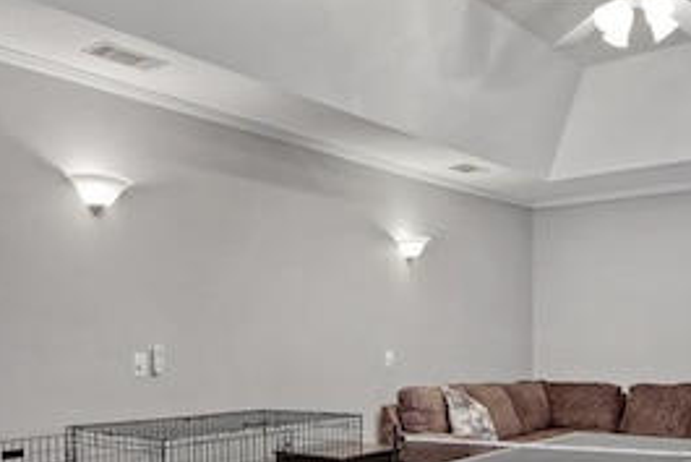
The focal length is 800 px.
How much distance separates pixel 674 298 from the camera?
258 inches

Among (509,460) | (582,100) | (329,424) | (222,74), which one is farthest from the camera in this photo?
(582,100)

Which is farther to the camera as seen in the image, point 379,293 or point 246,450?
point 379,293

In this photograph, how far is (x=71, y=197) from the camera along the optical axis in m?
4.08

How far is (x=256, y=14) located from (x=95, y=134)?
3.45 ft

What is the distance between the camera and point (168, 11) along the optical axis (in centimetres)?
360

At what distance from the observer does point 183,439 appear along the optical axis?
3.95m

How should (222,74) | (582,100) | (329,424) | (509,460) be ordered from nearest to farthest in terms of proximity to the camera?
(509,460) → (222,74) → (329,424) → (582,100)

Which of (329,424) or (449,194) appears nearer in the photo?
(329,424)

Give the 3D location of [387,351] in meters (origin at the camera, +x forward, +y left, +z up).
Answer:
(5.73, -0.31, -0.88)

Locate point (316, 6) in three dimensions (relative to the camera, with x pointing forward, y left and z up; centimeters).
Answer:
(401, 12, 102)

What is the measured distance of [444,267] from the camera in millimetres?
6378

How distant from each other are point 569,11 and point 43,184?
2.98m

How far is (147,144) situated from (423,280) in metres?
2.50

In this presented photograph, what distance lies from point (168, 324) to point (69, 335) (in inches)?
22.3

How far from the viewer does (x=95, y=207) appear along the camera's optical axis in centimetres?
416

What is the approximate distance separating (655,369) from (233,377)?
3811 millimetres

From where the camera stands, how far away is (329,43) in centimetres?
420

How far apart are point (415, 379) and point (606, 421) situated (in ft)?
5.60

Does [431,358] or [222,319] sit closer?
[222,319]

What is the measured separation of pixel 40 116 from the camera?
159 inches

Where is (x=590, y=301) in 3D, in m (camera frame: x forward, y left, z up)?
(7.03, -2.20, -0.64)

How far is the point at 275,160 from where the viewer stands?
5100mm
